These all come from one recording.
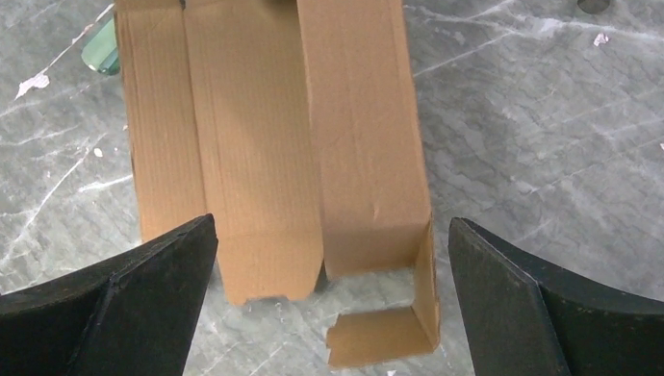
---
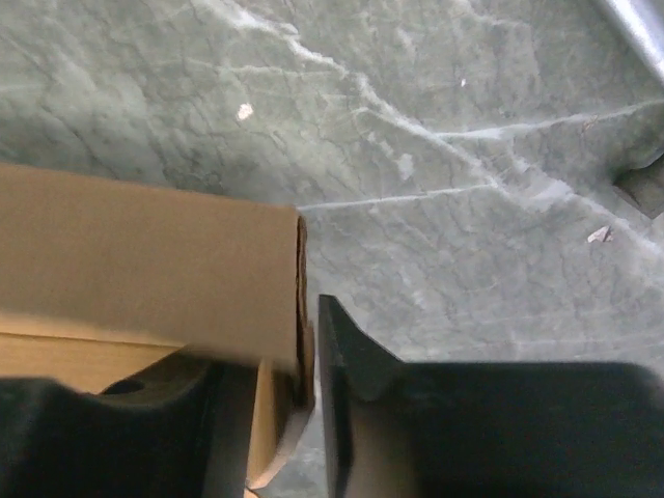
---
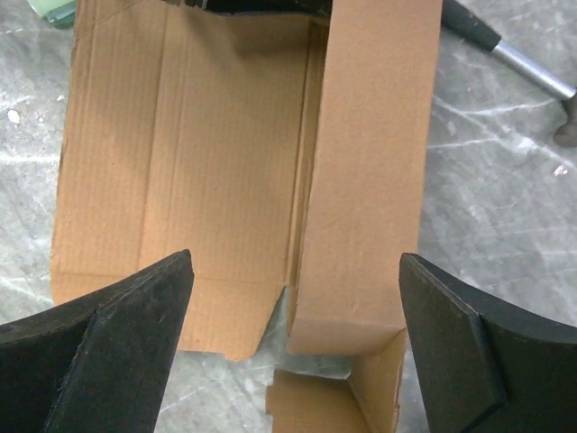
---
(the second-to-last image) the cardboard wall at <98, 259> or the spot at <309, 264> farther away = The spot at <309, 264>
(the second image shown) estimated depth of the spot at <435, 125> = 14.3 centimeters
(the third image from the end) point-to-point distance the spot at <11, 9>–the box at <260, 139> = 24.5 centimeters
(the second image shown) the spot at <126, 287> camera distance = 9.8 centimeters
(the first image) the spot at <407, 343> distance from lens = 19.4 centimeters
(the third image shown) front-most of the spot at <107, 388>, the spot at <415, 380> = The spot at <107, 388>
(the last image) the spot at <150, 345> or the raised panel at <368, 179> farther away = The raised panel at <368, 179>
